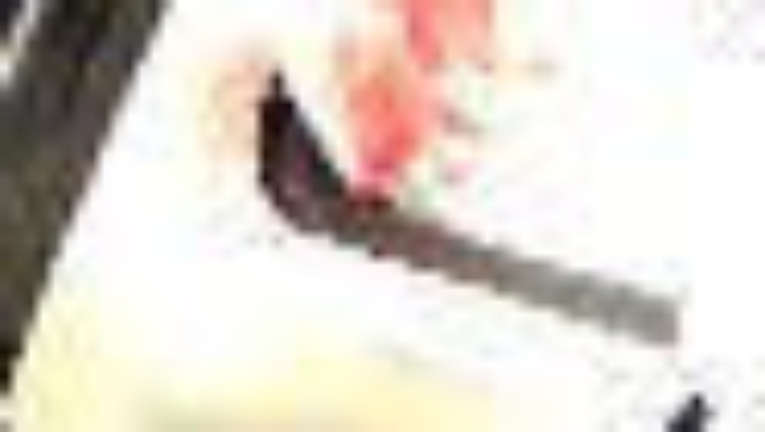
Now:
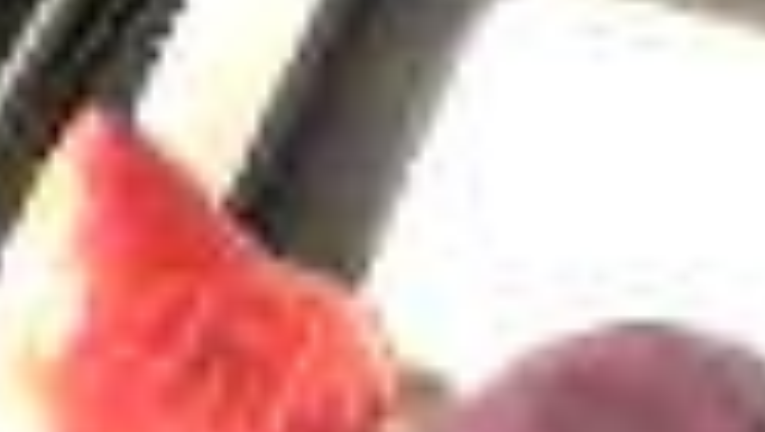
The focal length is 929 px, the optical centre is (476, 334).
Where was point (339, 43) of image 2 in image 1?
out of view
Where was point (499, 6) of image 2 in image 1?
out of view
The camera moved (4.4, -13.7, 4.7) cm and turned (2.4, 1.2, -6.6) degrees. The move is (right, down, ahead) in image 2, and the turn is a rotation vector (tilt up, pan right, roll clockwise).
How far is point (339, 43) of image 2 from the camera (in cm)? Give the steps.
Match in image 1: out of view, so can't triangulate
Depth ≈ 28.9 cm
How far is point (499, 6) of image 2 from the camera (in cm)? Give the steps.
Match in image 1: out of view, so can't triangulate
Depth ≈ 32.5 cm
